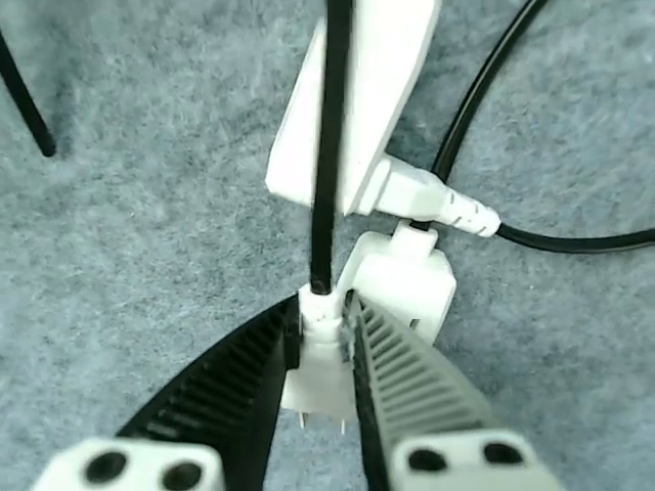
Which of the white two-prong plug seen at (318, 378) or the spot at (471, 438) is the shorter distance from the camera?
The spot at (471, 438)
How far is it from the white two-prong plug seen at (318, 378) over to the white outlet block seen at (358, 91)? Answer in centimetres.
7.7 centimetres
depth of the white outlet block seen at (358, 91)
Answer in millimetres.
88 millimetres
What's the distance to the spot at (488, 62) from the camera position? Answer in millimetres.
108 millimetres
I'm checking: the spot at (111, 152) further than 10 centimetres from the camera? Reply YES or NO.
YES
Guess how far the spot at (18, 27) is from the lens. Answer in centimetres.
11.1 centimetres
